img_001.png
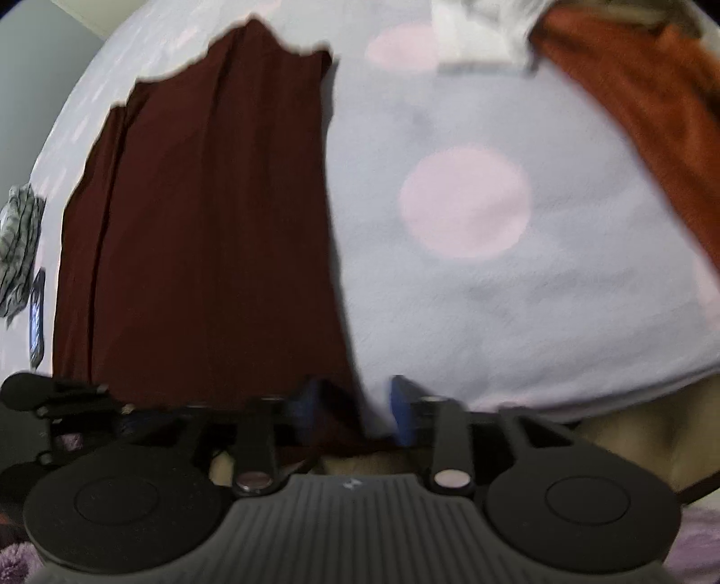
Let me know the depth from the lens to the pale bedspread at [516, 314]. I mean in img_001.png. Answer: Approximately 16.7 cm
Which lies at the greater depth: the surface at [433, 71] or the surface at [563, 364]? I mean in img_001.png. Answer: The surface at [433, 71]
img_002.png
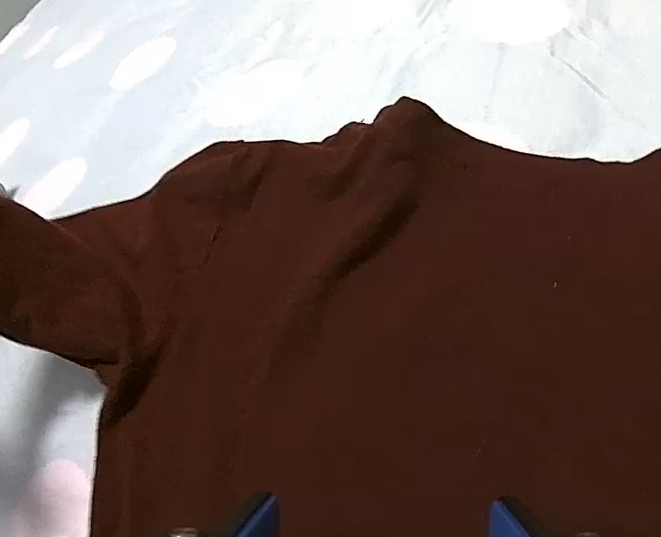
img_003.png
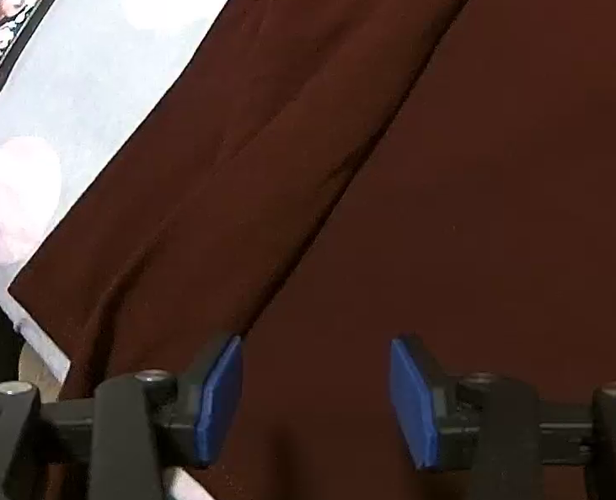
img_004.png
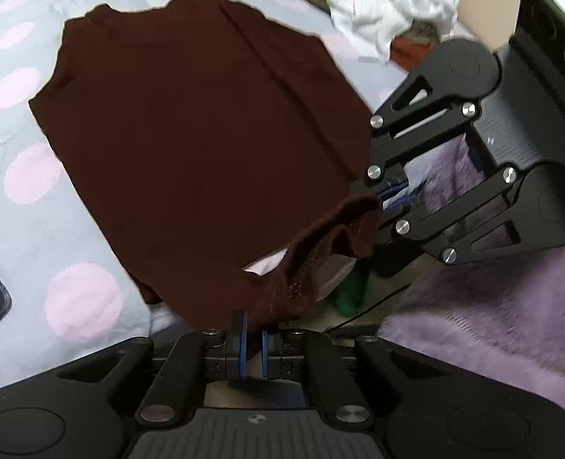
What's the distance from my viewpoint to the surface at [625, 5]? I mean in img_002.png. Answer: Approximately 32.0 cm
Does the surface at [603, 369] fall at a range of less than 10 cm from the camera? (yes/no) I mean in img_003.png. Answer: No
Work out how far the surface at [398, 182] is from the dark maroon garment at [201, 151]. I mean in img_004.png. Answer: Approximately 23.8 cm
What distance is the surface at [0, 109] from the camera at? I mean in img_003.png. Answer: Approximately 32.8 cm
